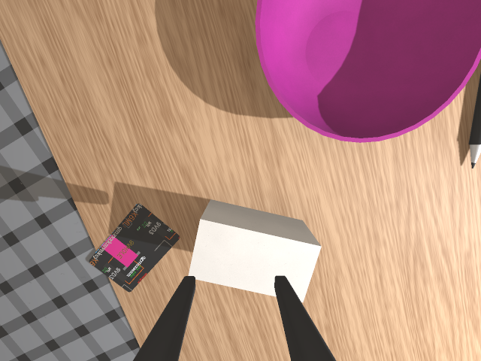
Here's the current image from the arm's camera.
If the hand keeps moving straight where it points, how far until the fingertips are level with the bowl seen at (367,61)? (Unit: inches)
About 3.3 in.
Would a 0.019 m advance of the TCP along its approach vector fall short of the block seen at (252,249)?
Yes.
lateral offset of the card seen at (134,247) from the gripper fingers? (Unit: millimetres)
103 mm left.
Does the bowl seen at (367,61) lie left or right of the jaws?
Right.
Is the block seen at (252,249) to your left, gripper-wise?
No.
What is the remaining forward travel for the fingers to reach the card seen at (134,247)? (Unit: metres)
About 0.093 m.
